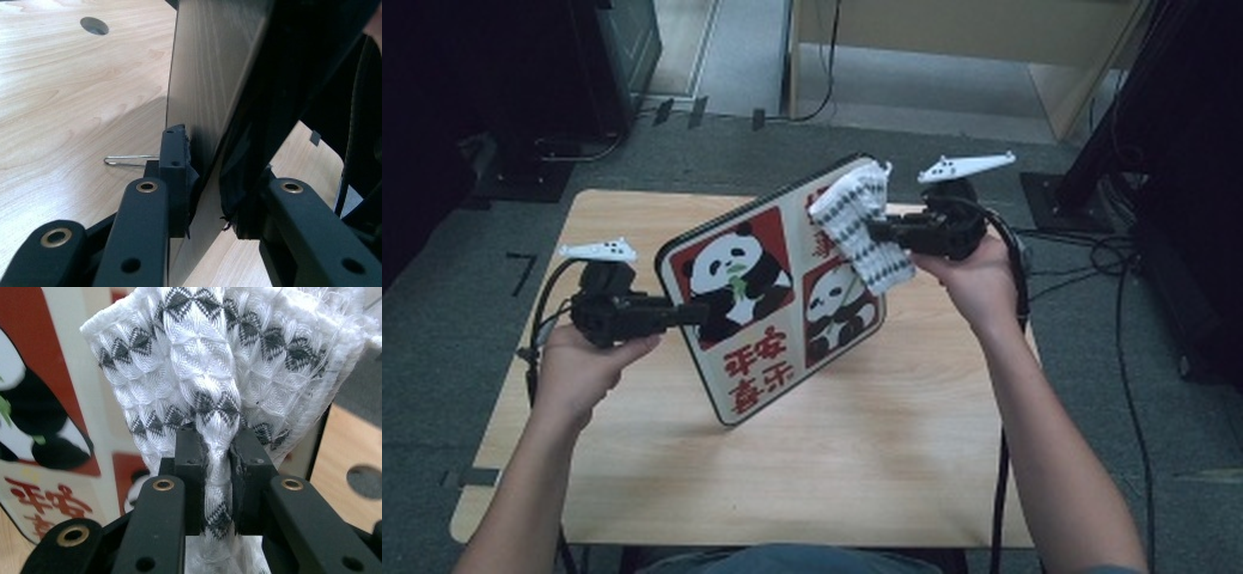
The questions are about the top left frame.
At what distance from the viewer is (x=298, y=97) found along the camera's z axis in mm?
53

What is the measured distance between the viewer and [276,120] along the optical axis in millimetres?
58

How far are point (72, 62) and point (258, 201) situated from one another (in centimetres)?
37.4

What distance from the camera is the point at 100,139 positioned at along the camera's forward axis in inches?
12.55

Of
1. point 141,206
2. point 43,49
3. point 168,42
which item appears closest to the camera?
point 141,206

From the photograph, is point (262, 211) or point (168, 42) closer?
point (262, 211)

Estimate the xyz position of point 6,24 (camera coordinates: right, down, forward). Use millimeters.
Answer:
(-265, -170, 354)

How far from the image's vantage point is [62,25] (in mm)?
406

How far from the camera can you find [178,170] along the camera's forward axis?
83 millimetres

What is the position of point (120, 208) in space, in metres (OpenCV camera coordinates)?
(-0.018, 0.017, 0.066)

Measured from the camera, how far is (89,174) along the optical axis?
28.6 centimetres

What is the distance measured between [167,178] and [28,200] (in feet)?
0.731

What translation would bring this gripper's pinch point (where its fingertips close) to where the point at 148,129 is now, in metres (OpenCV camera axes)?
(-0.064, -0.021, 0.253)

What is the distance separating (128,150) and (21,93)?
14.6 centimetres

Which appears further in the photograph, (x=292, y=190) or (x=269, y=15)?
(x=292, y=190)

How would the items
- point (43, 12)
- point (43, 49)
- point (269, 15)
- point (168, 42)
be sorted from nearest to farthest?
point (269, 15)
point (43, 49)
point (43, 12)
point (168, 42)

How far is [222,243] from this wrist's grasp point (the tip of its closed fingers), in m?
0.241

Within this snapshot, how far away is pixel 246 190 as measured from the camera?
74mm

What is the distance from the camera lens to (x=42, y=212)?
0.242m

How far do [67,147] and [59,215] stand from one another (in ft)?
0.265

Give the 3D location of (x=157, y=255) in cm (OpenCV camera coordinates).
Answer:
(-0.7, 2.3, 5.2)

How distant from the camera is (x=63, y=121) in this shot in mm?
309

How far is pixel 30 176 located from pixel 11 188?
20 mm

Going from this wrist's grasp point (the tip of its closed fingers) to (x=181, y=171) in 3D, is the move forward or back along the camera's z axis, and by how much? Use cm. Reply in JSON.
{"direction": "back", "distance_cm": 2.9}

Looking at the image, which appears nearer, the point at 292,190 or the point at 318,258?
the point at 318,258

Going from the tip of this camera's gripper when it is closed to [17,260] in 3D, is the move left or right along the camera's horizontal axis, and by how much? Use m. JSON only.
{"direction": "left", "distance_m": 0.039}

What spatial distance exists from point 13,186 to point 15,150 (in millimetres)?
41
